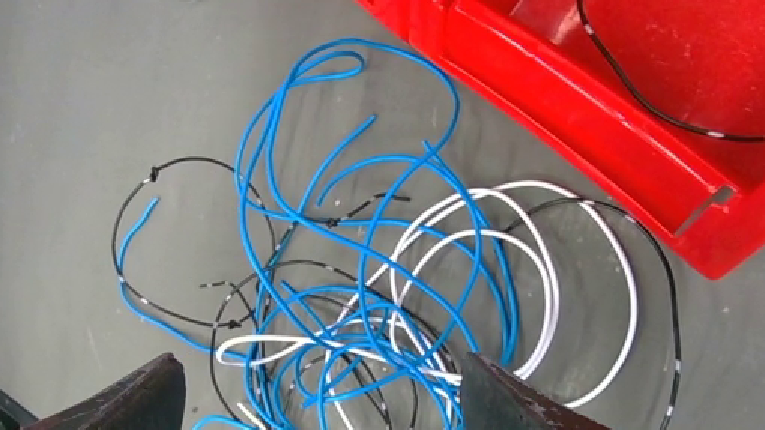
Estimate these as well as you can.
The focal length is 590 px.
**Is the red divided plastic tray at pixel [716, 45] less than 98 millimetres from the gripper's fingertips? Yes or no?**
no

